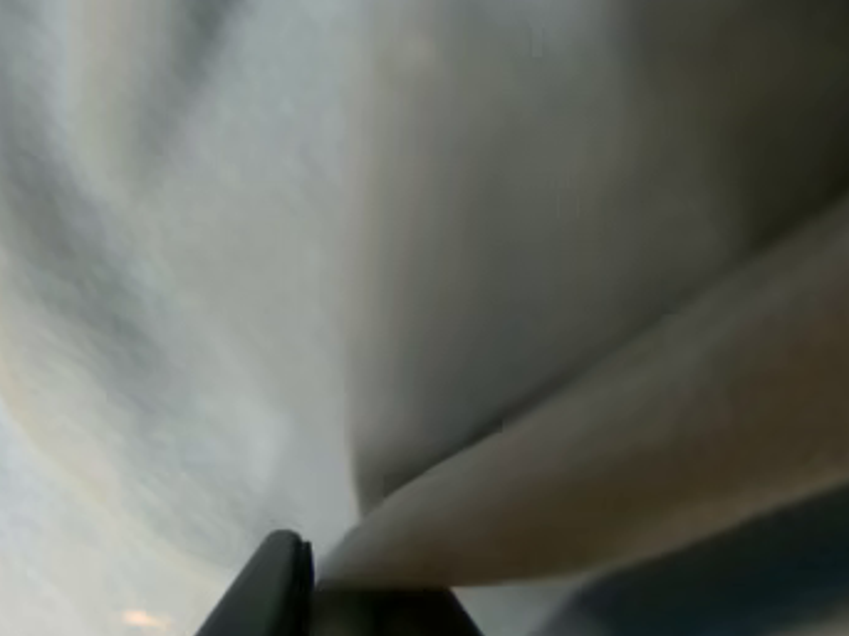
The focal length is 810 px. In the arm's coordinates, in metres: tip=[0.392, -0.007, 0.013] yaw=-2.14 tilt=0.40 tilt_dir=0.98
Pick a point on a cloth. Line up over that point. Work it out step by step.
Cloth: pixel (149, 176)
Going straight down, the gripper lands at: (393, 477)
Error right in the picture ≈ -0.037 m
Error up in the picture ≈ 0.039 m
Picture right, in the arm's axes = (cos(yaw), sin(yaw)) = (cos(-2.14), sin(-2.14)) = (-0.539, -0.842)
Picture up, in the arm's axes = (-sin(yaw), cos(yaw)) = (0.842, -0.539)
Move = error right × picture right + error up × picture up = -0.037 × (-0.539, -0.842) + 0.039 × (0.842, -0.539) = (0.053, 0.010) m
New position = tip + move = (0.392, -0.007) + (0.053, 0.010) = (0.445, 0.003) m
Length of the move = √(0.053² + 0.010²) = 0.054 m
Lined up before the move (within 0.02 m)? 0.054 ≥ 0.02, so no
